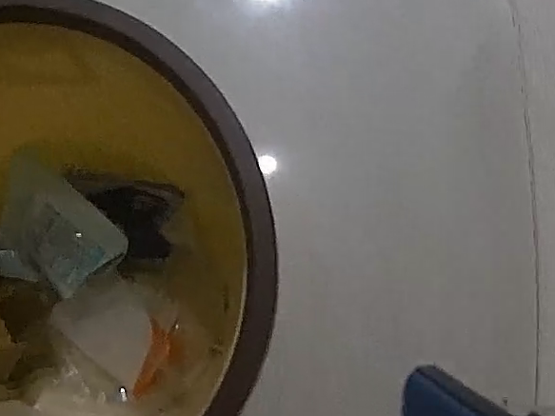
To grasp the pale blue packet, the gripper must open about 82 millimeters.
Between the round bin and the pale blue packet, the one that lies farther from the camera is the pale blue packet.
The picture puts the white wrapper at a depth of 511 millimeters.
